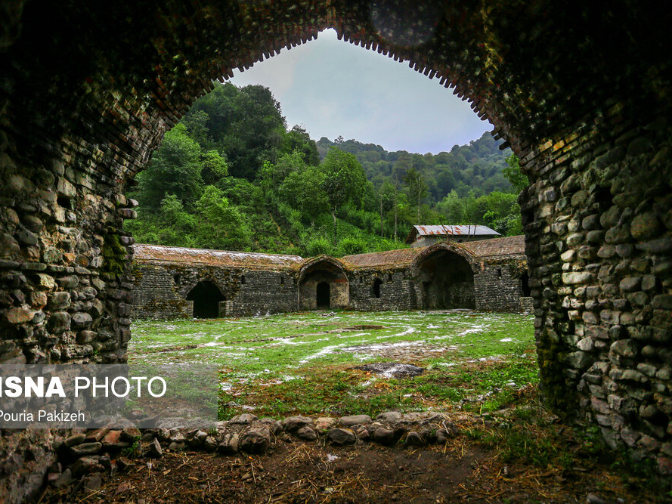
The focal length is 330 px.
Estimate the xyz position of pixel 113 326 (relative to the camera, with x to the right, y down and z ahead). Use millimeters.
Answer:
(-2891, 970, 4176)

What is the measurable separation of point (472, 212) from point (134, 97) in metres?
64.3

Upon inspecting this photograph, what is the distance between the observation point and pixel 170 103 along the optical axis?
4276mm

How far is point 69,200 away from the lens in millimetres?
3543

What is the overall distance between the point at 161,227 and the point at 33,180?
105 ft

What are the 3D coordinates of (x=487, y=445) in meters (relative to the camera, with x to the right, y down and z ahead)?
(1.56, 2.00, 3.38)

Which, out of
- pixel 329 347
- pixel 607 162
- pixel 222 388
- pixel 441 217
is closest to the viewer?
pixel 607 162

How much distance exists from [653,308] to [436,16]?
148 inches

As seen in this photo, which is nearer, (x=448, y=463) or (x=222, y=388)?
(x=448, y=463)

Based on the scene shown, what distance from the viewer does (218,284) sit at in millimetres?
19903

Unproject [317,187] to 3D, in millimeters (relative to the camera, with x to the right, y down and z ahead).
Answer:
(-2516, -8892, 44502)

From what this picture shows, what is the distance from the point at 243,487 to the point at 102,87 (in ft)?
13.3

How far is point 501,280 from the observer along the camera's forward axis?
19164 mm

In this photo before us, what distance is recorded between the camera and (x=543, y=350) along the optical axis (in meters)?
4.10

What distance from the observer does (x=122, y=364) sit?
4294mm

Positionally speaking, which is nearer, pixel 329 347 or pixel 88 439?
pixel 88 439

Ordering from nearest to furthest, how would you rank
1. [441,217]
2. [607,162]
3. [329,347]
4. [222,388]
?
[607,162] < [222,388] < [329,347] < [441,217]

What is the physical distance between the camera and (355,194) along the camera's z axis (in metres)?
50.2

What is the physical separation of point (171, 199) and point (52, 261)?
32.5 meters

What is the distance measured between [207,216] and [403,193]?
134 feet

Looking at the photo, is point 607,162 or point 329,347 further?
point 329,347

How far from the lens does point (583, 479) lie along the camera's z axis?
2.80 meters

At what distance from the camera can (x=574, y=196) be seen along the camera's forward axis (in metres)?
3.60
